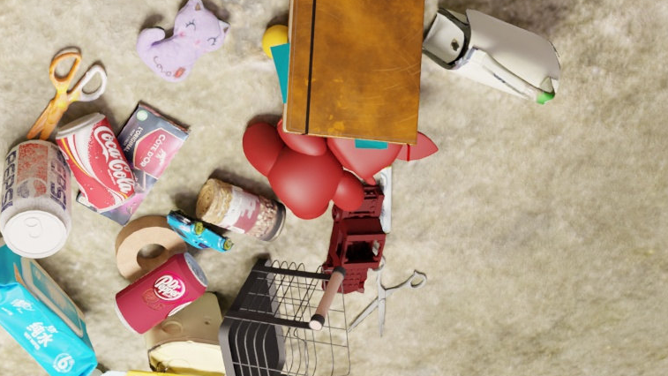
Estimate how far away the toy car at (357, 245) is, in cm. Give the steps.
Edge pixels: (366, 184), (346, 293)
True span across the view ~ 15.4 cm
Apparent span = sqrt((366 - 346)**2 + (293 - 184)**2) = 111 px
Focal length ~ 810 px
Depth = focal length * true span / apparent span = 810 * 15.4 / 111 = 112.4 cm
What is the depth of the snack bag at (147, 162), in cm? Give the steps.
Edge pixels: (166, 116), (101, 215)
True span across the view ~ 14.6 cm
Apparent span = sqrt((166 - 101)**2 + (215 - 116)**2) = 118 px
Depth = focal length * true span / apparent span = 810 * 14.6 / 118 = 100.2 cm
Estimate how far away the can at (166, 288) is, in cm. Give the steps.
Edge pixels: (122, 320), (200, 267)
True span across the view ~ 12.2 cm
Apparent span = sqrt((200 - 122)**2 + (320 - 267)**2) = 94 px
Depth = focal length * true span / apparent span = 810 * 12.2 / 94 = 105.1 cm
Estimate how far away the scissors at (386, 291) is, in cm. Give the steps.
Edge pixels: (348, 331), (425, 273)
True span across the view ~ 14.3 cm
Apparent span = sqrt((425 - 348)**2 + (331 - 273)**2) = 96 px
Depth = focal length * true span / apparent span = 810 * 14.3 / 96 = 120.7 cm
